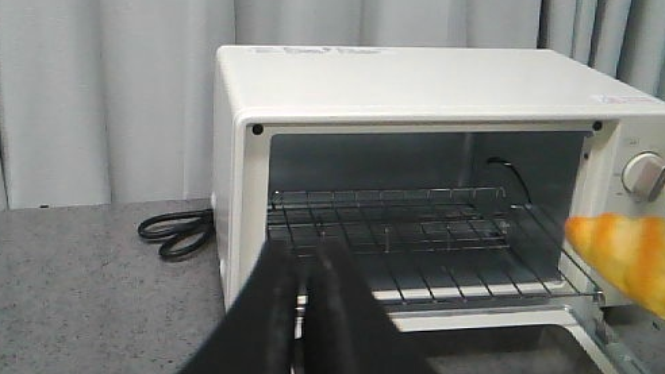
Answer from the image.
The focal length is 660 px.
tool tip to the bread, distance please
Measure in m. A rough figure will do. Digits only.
0.32
